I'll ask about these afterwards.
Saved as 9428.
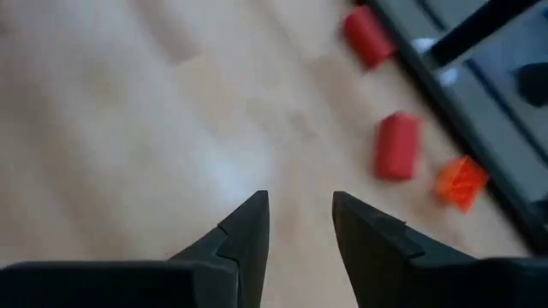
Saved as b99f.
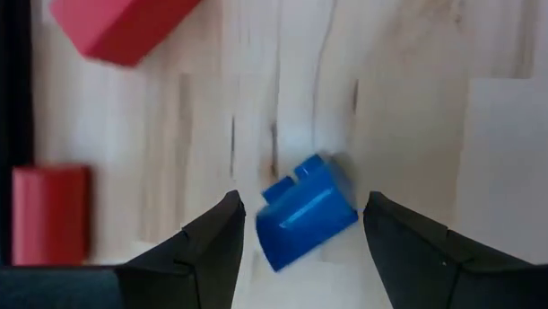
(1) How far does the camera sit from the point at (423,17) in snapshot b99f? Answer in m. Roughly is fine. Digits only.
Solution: 0.12
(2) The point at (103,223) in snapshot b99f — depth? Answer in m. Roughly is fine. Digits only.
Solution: 0.16
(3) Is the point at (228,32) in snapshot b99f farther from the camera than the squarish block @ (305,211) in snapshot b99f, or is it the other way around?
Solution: point at (228,32) in snapshot b99f
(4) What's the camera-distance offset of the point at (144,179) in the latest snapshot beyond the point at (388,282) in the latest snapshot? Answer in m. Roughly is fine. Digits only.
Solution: 0.07
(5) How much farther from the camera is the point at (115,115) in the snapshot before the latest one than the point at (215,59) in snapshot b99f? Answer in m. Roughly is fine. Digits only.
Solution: 0.10
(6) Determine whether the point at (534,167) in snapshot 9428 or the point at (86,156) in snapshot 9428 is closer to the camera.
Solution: point at (86,156) in snapshot 9428
